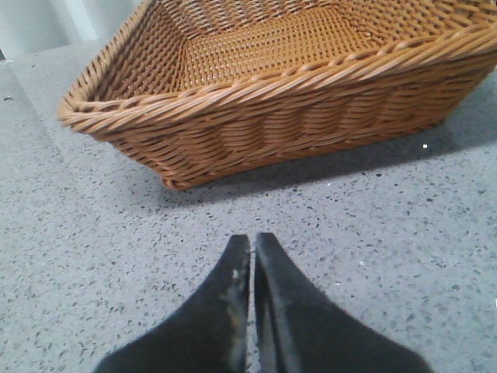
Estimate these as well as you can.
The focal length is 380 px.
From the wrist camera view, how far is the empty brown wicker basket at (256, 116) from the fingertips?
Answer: Approximately 90 millimetres.
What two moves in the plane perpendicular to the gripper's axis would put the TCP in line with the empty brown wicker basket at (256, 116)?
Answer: Right: 5 millimetres, then up: 32 millimetres.
